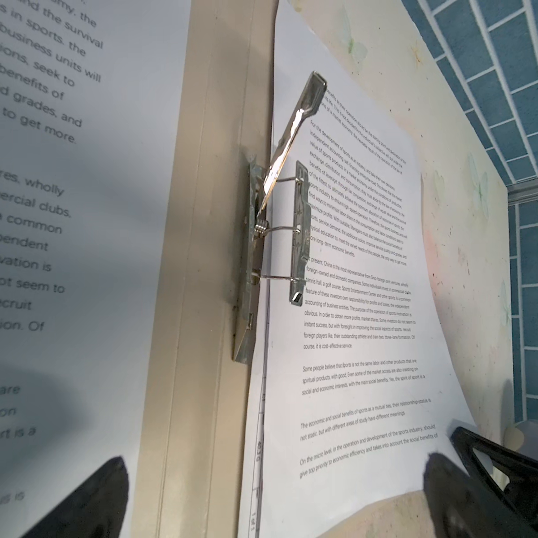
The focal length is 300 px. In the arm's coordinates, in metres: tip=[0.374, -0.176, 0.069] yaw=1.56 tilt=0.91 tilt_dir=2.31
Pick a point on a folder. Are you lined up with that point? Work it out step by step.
Folder: pixel (223, 93)
Going straight down, the gripper lands at: (184, 422)
Error right in the image ≈ 0.015 m
Error up in the image ≈ 0.153 m
Image right, in the arm's axes = (cos(yaw), sin(yaw)) = (cos(1.56), sin(1.56)) = (0.011, 1.000)
Image up, in the arm's axes = (-sin(yaw), cos(yaw)) = (-1.000, 0.011)
Move = error right × image right + error up × image up = 0.015 × (0.011, 1.000) + 0.153 × (-1.000, 0.011) = (-0.153, 0.017) m
Goal = tip + move = (0.374, -0.176) + (-0.153, 0.017) = (0.221, -0.159) m
Distance to move = √((-0.153)² + 0.017²) = 0.154 m
Lined up (within 0.02 m)? 0.154 ≥ 0.02, so no
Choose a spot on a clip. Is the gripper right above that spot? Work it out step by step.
Clip: pixel (300, 235)
Going straight down, the gripper lands at: (184, 422)
Error right in the image ≈ 0.047 m
Error up in the image ≈ 0.083 m
Image right, in the arm's axes = (cos(yaw), sin(yaw)) = (cos(1.56), sin(1.56)) = (0.011, 1.000)
Image up, in the arm's axes = (-sin(yaw), cos(yaw)) = (-1.000, 0.011)
Move = error right × image right + error up × image up = 0.047 × (0.011, 1.000) + 0.083 × (-1.000, 0.011) = (-0.082, 0.048) m
Goal = tip + move = (0.374, -0.176) + (-0.082, 0.048) = (0.292, -0.128) m
Distance to move = √((-0.082)² + 0.048²) = 0.095 m
Lined up (within 0.02 m)? 0.095 ≥ 0.02, so no
